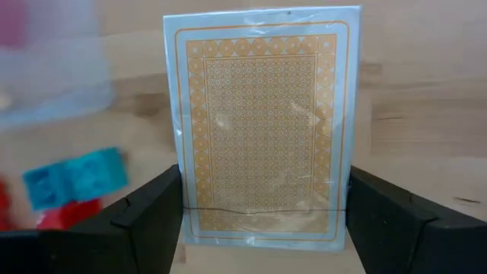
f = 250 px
As seen in the photo, from the red block at (59, 218) the gripper is off to the right.
Answer: to be horizontally centred in the photo, the blue block at (48, 185) moves right.
